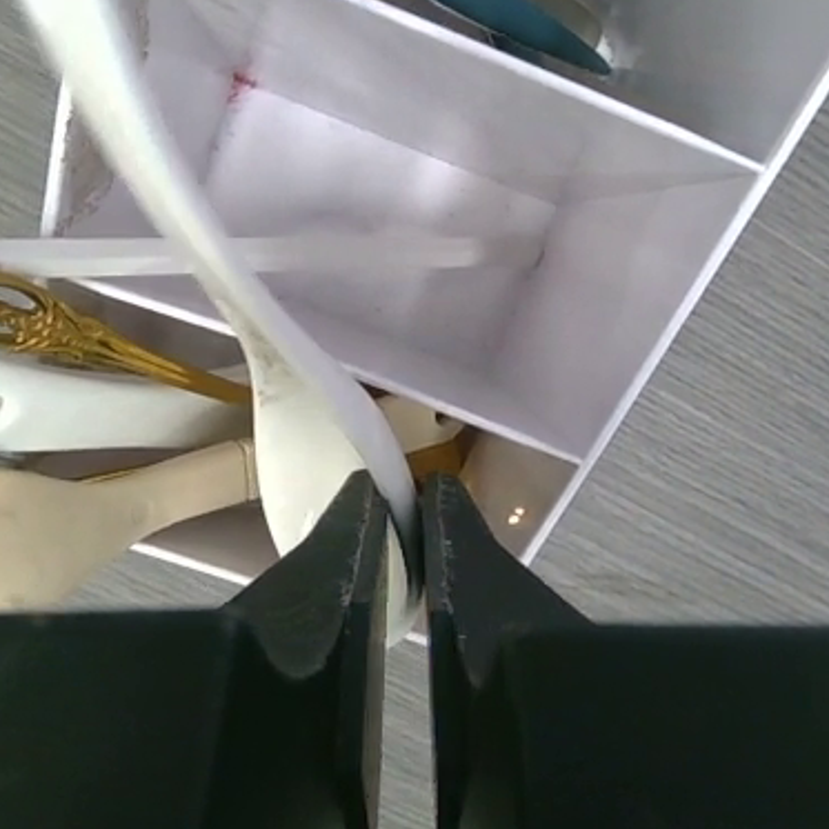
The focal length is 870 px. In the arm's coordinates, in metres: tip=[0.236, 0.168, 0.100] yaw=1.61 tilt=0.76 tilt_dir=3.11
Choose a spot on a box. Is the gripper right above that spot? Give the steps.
Box: pixel (303, 138)
Spot straight below the gripper: (406, 493)
Error right in the picture ≈ -0.022 m
Error up in the picture ≈ 0.071 m
Picture right, in the arm's axes = (cos(yaw), sin(yaw)) = (cos(1.61), sin(1.61)) = (-0.039, 0.999)
Picture up, in the arm's axes = (-sin(yaw), cos(yaw)) = (-0.999, -0.039)
Move = error right × picture right + error up × picture up = -0.022 × (-0.039, 0.999) + 0.071 × (-0.999, -0.039) = (-0.070, -0.025) m
New position = tip + move = (0.236, 0.168) + (-0.070, -0.025) = (0.166, 0.143) m
Distance to move = √((-0.070)² + (-0.025)²) = 0.074 m
Lined up (within 0.02 m)? 0.074 ≥ 0.02, so no
